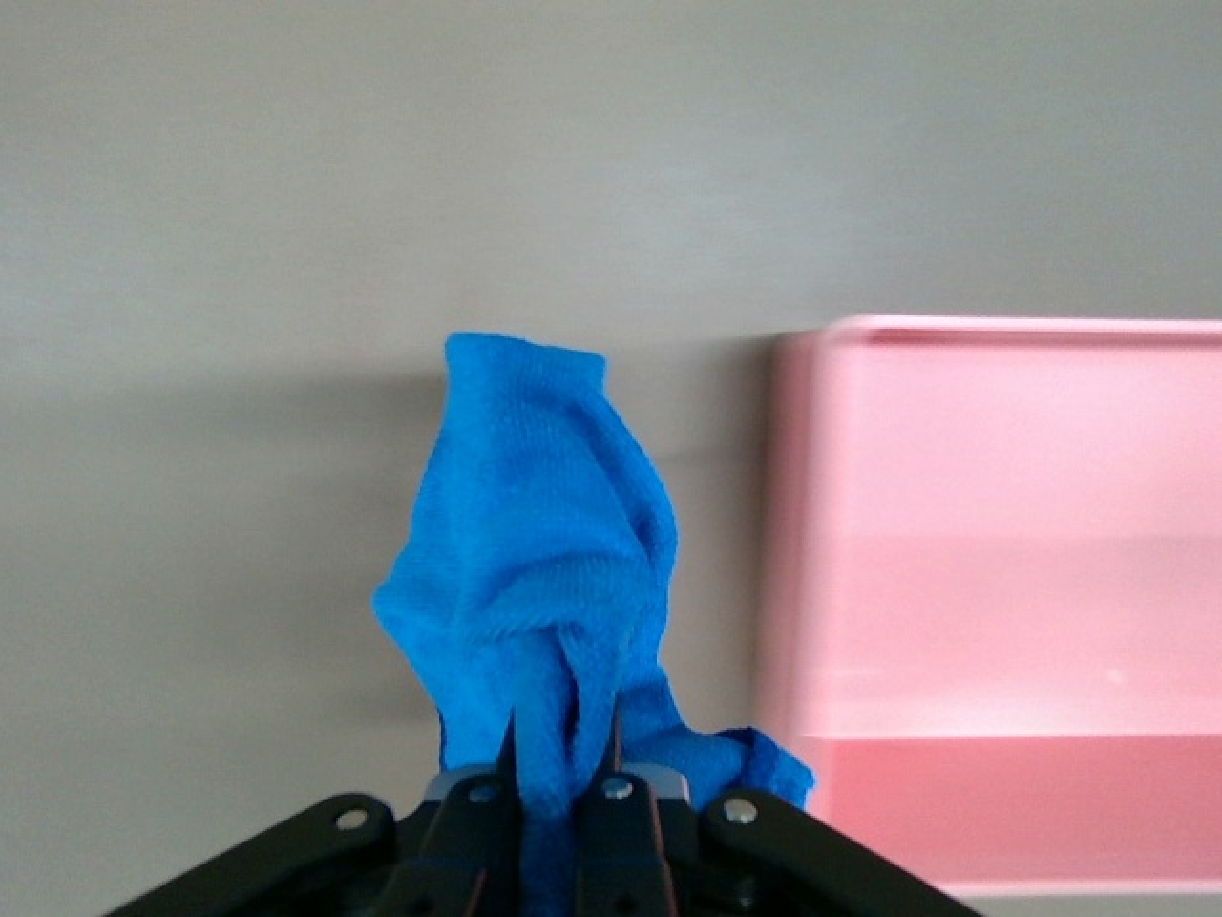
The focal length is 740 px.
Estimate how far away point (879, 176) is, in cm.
32.8
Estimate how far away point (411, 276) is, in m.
0.332
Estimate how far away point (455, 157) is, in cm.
32.1
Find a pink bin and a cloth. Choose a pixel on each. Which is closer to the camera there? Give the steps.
Pink bin: at (990, 640), depth ≈ 38.1 cm
Cloth: at (520, 600), depth ≈ 13.2 cm
Comparison: 13.2 < 38.1
Closer: cloth
